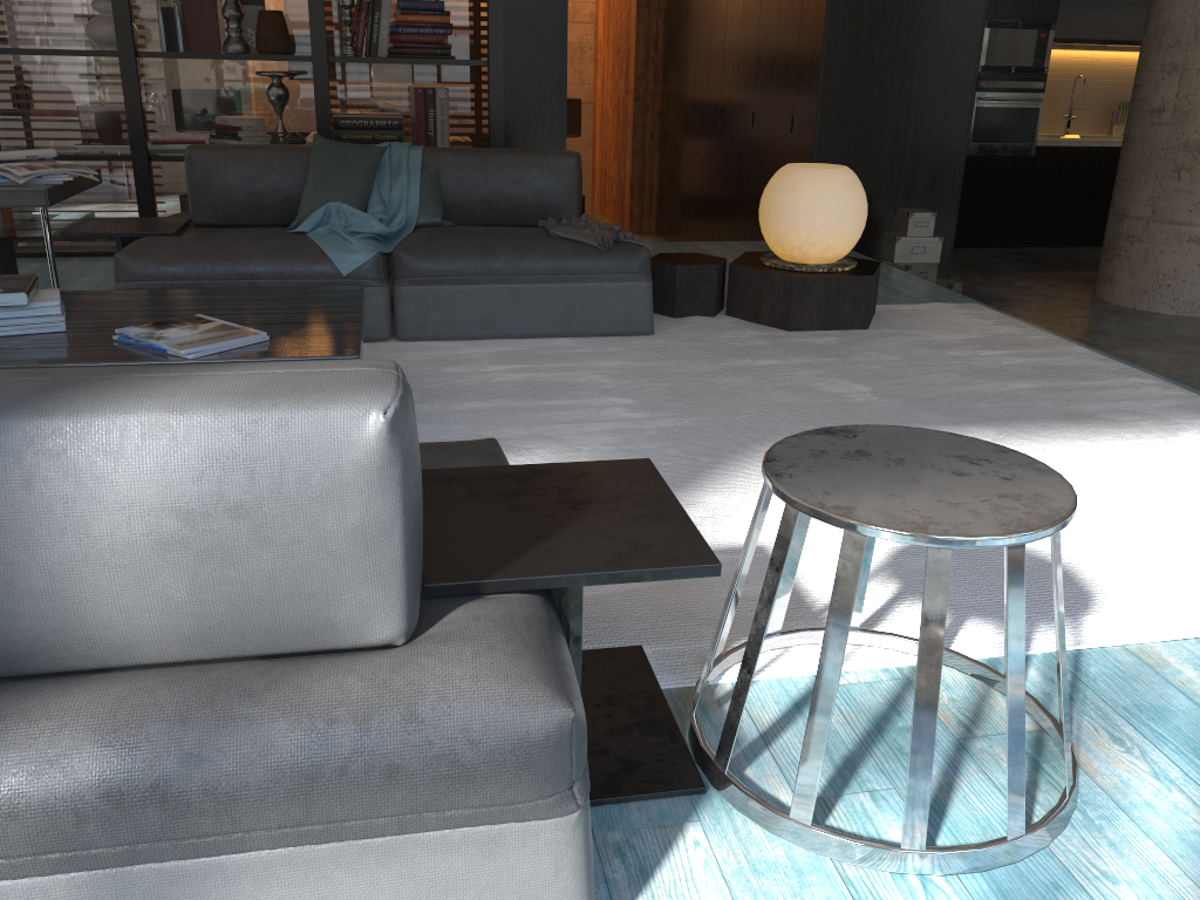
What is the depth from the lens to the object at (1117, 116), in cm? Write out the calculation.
Opposite edges: (1122, 100), (1115, 137)
Actual size across the view ≈ 37.2 cm
Size in the image = √((1122 - 1115)² + (137 - 100)²) = 38 px
Focal length ≈ 1040 px
Depth = focal length × actual size / size in the image = 1040 × 37.2 / 38 = 1018.1 cm
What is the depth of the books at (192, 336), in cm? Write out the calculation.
Opposite edges: (115, 331), (269, 339)
Actual size across the view ≈ 41.5 cm
Size in the image = √((269 - 115)² + (339 - 331)²) = 154 px
Depth = focal length × actual size / size in the image = 1040 × 41.5 / 154 = 280.3 cm
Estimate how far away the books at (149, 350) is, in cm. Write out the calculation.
Opposite edges: (115, 346), (270, 346)
Actual size across the view ≈ 41.6 cm
Size in the image = 270 - 115 = 155 px
Depth = focal length × actual size / size in the image = 1040 × 41.6 / 155 = 279.1 cm
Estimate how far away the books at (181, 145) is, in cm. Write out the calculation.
Opposite edges: (148, 147), (206, 141)
Actual size across the view ≈ 32.4 cm
Size in the image = √((206 - 148)² + (147 - 141)²) = 58 px
Depth = focal length × actual size / size in the image = 1040 × 32.4 / 58 = 581.0 cm
